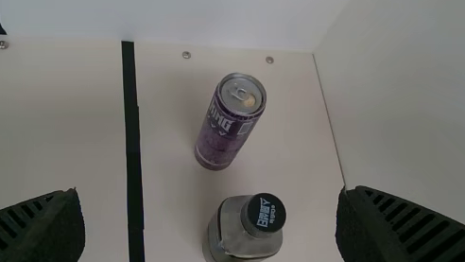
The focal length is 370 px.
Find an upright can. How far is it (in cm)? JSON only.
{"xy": [226, 128], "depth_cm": 41.4}
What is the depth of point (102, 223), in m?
0.457
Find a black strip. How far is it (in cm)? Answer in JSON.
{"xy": [135, 184], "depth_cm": 48.7}
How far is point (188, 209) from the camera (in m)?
0.493
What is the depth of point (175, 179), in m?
0.504
